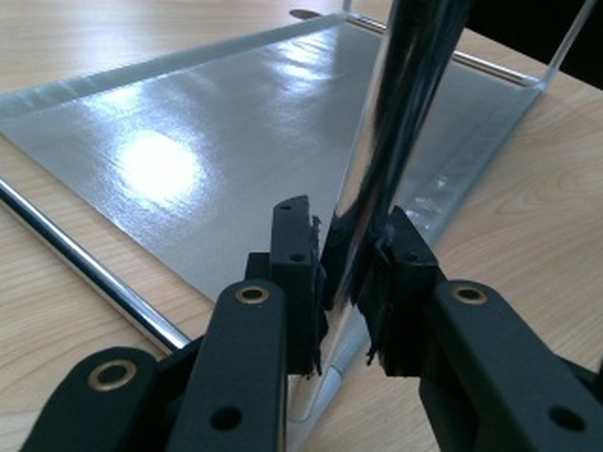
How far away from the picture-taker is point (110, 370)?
2.37 inches

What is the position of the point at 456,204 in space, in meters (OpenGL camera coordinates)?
(0.100, 0.014, -0.265)

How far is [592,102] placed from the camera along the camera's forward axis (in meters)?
0.464

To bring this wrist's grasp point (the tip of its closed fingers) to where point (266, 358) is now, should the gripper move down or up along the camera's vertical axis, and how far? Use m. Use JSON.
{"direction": "down", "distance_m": 0.017}

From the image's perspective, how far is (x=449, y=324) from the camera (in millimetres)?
68

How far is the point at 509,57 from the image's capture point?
541 millimetres

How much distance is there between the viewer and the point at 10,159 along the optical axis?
22.6 centimetres

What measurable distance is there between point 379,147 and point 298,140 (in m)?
0.223

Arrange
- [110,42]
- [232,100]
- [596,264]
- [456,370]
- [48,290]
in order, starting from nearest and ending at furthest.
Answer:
[456,370], [48,290], [596,264], [232,100], [110,42]

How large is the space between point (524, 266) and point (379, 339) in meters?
0.181

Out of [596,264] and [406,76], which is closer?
[406,76]

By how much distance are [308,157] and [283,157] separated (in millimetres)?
17

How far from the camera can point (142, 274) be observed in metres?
0.183

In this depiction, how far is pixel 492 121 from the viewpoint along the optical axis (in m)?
0.374

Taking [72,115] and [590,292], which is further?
[72,115]

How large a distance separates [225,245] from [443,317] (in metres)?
0.148

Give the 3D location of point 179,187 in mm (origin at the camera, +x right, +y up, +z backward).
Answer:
(-70, 22, -233)

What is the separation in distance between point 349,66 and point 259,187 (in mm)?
231

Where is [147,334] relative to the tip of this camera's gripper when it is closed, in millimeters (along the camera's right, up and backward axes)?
(-69, -41, -50)

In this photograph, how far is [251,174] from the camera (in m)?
0.254

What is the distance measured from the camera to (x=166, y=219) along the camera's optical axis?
8.33 inches

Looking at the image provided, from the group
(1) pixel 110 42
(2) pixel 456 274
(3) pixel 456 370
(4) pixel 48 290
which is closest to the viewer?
(3) pixel 456 370

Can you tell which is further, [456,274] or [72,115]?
[72,115]

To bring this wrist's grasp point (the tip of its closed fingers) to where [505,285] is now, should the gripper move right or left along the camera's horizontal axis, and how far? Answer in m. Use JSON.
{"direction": "right", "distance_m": 0.100}

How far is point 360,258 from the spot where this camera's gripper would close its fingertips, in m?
0.024

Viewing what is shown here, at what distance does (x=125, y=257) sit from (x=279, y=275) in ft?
0.439

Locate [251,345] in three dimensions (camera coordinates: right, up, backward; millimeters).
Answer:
(-8, -18, -61)
